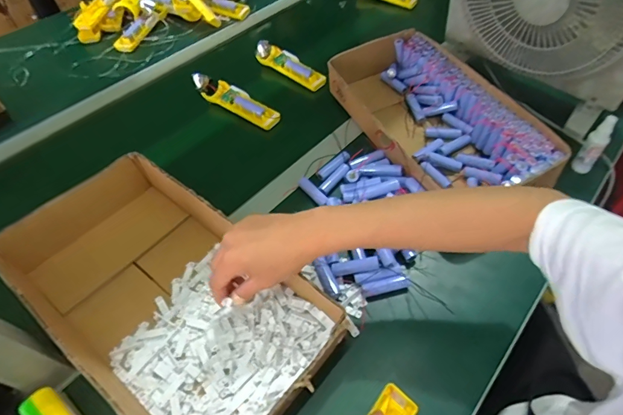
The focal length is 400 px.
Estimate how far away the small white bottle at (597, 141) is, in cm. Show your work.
Edge pixels: (613, 115), (575, 172)
Physical size: about 11.6 cm
Size in pixels = sqrt((613 - 575)^2 + (172 - 115)^2) = 69 px
Distance = focal length * physical size / size in pixels = 400 * 11.6 / 69 = 67.2 cm
